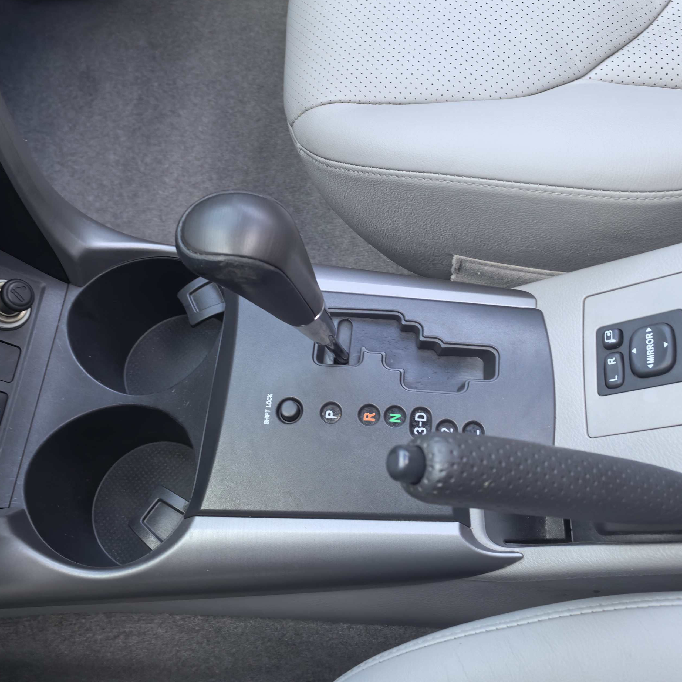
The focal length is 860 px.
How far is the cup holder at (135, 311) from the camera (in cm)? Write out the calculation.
Endpoints: (179, 261), (86, 371)
True span ≈ 9.2 cm
Span in pixels = √((179 - 86)² + (371 - 261)²) = 144 px
Depth = focal length · true span / span in pixels = 860 · 9.2 / 144 = 54.9 cm
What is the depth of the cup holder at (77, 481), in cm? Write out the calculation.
Endpoints: (158, 409), (66, 558)
True span ≈ 10.4 cm
Span in pixels = √((158 - 66)² + (558 - 409)²) = 175 px
Depth = focal length · true span / span in pixels = 860 · 10.4 / 175 = 51.1 cm
